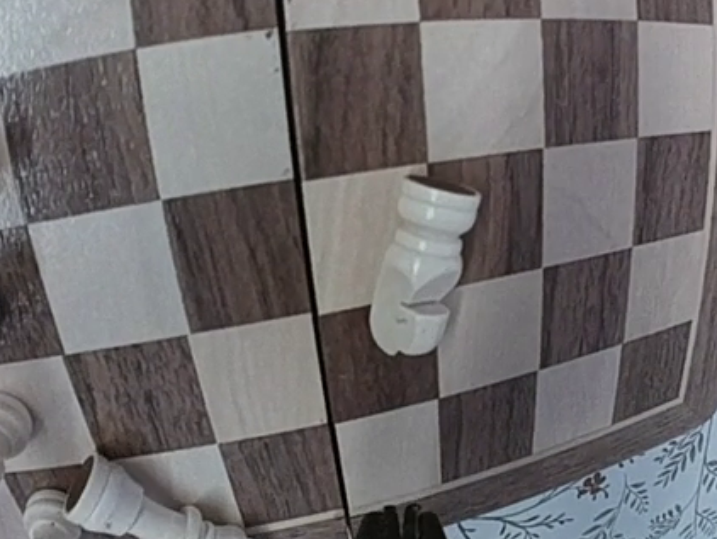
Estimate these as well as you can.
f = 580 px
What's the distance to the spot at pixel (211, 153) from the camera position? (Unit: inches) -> about 4 inches
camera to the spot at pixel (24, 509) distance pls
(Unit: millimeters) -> about 130 millimeters
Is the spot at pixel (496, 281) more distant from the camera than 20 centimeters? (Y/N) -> N
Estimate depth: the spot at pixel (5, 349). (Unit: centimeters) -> about 11 centimeters
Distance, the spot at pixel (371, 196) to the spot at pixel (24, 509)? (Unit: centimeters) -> about 12 centimeters
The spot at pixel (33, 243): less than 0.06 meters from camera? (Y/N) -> N
